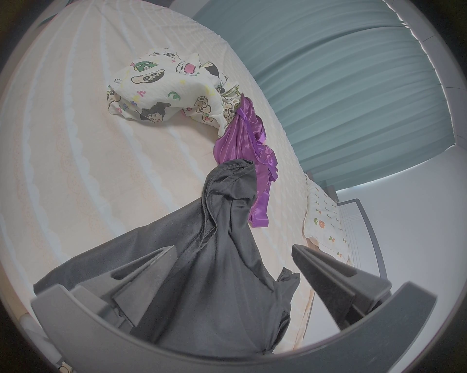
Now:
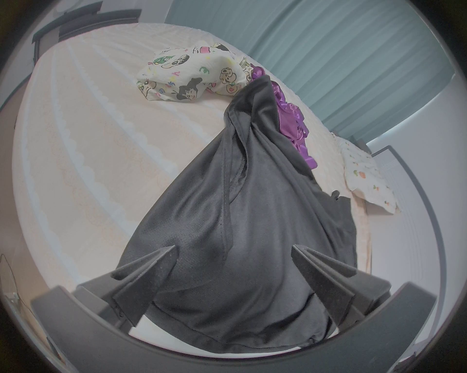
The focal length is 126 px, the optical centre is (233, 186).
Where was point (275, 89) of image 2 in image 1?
[256, 128]
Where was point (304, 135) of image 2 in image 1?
[272, 179]
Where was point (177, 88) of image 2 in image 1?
[140, 109]
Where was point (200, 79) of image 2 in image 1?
[168, 104]
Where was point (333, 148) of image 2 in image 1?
[301, 192]
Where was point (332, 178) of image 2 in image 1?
[288, 225]
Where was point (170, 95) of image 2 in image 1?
[132, 113]
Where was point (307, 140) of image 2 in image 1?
[273, 185]
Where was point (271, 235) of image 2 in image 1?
[193, 289]
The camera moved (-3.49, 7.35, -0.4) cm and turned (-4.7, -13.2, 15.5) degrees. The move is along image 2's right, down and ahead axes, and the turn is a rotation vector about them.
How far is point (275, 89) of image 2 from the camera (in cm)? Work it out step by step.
Match in image 1: (256, 128)
Lens distortion: too large to triangulate
Depth by eye ≈ 29.4 cm
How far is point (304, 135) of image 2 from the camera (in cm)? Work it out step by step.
Match in image 1: (272, 179)
Lens distortion: too large to triangulate
Depth by eye ≈ 35.1 cm
